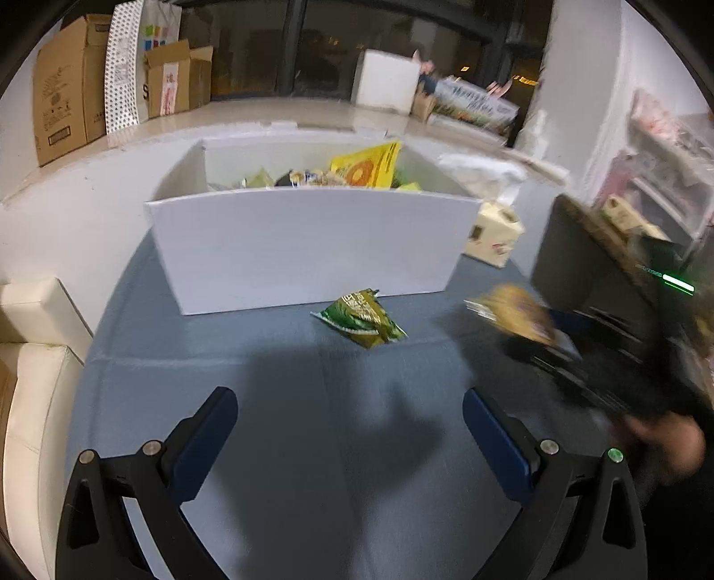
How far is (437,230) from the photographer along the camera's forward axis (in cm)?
23.6

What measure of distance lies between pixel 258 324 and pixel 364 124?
373 millimetres

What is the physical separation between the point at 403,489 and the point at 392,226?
8.04 inches

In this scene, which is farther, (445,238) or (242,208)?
(445,238)

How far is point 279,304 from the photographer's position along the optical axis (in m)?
0.255

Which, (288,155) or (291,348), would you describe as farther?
(288,155)

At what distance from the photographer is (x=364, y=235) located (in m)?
0.220

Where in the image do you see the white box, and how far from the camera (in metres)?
(308, 250), 0.216 metres

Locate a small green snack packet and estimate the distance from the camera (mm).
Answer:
(362, 317), 219 mm

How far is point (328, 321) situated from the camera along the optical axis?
254 mm

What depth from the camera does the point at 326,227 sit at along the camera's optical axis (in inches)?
8.03

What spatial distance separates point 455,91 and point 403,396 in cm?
78.8

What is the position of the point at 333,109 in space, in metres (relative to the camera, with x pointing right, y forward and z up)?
(-0.043, 0.500, 0.451)

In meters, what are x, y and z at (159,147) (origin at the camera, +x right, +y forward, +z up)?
(-0.303, 0.294, 0.253)

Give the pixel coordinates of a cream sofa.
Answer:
[26, 379]

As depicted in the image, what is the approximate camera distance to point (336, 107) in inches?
21.65

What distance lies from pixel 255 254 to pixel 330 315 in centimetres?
8.3

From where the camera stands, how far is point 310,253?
219mm

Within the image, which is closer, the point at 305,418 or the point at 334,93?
the point at 305,418

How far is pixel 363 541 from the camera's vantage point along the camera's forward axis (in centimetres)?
13.3
